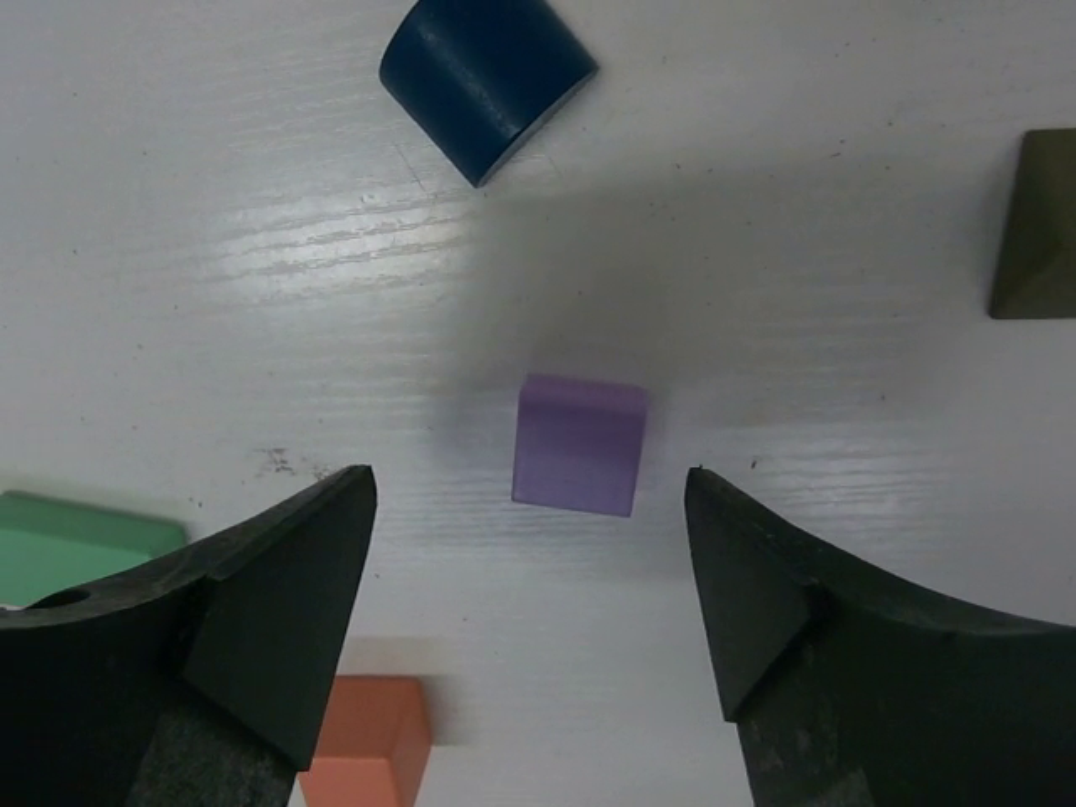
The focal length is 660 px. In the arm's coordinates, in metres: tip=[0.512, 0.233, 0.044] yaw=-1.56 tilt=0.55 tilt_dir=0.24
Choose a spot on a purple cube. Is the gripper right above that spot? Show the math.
Purple cube: pixel (580, 444)
Going straight down, the gripper lands at: (533, 467)
Gap right in the picture ≈ 0.011 m
Gap up in the picture ≈ 0.007 m
Picture right, in the arm's axes = (cos(yaw), sin(yaw)) = (cos(-1.56), sin(-1.56)) = (0.011, -1.000)
Picture up, in the arm's axes = (-sin(yaw), cos(yaw)) = (1.000, 0.011)
Move = gap right * picture right + gap up * picture up = 0.011 * (0.011, -1.000) + 0.007 * (1.000, 0.011) = (0.007, -0.011) m
Goal = tip + move = (0.512, 0.233) + (0.007, -0.011) = (0.519, 0.222) m
Length of the move = sqrt(0.007^2 + (-0.011)^2) = 0.013 m
Lined up (within 0.02 m)? 0.013 < 0.02, so yes
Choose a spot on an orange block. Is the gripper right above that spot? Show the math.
Orange block: pixel (362, 740)
Going straight down, the gripper lands at: (533, 467)
Gap right in the picture ≈ -0.048 m
Gap up in the picture ≈ -0.085 m
Picture right, in the arm's axes = (cos(yaw), sin(yaw)) = (cos(-1.56), sin(-1.56)) = (0.011, -1.000)
Picture up, in the arm's axes = (-sin(yaw), cos(yaw)) = (1.000, 0.011)
Move = gap right * picture right + gap up * picture up = -0.048 * (0.011, -1.000) + (-0.085) * (1.000, 0.011) = (-0.086, 0.047) m
Goal = tip + move = (0.512, 0.233) + (-0.086, 0.047) = (0.426, 0.280) m
Length of the move = sqrt((-0.086)^2 + 0.047^2) = 0.098 m
Lined up (within 0.02 m)? 0.098 >= 0.02, so no
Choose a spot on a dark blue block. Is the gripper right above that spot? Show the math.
Dark blue block: pixel (485, 71)
Going straight down, the gripper lands at: (533, 467)
Gap right in the picture ≈ -0.008 m
Gap up in the picture ≈ 0.085 m
Picture right, in the arm's axes = (cos(yaw), sin(yaw)) = (cos(-1.56), sin(-1.56)) = (0.011, -1.000)
Picture up, in the arm's axes = (-sin(yaw), cos(yaw)) = (1.000, 0.011)
Move = gap right * picture right + gap up * picture up = -0.008 * (0.011, -1.000) + 0.085 * (1.000, 0.011) = (0.085, 0.009) m
Goal = tip + move = (0.512, 0.233) + (0.085, 0.009) = (0.597, 0.242) m
Length of the move = sqrt(0.085^2 + 0.009^2) = 0.085 m
Lined up (within 0.02 m)? 0.085 >= 0.02, so no
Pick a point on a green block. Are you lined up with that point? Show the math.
Green block: pixel (76, 542)
Going straight down, the gripper lands at: (533, 467)
Gap right in the picture ≈ -0.128 m
Gap up in the picture ≈ -0.032 m
Picture right, in the arm's axes = (cos(yaw), sin(yaw)) = (cos(-1.56), sin(-1.56)) = (0.011, -1.000)
Picture up, in the arm's axes = (-sin(yaw), cos(yaw)) = (1.000, 0.011)
Move = gap right * picture right + gap up * picture up = -0.128 * (0.011, -1.000) + (-0.032) * (1.000, 0.011) = (-0.033, 0.128) m
Goal = tip + move = (0.512, 0.233) + (-0.033, 0.128) = (0.479, 0.361) m
Length of the move = sqrt((-0.033)^2 + 0.128^2) = 0.132 m
Lined up (within 0.02 m)? 0.132 >= 0.02, so no
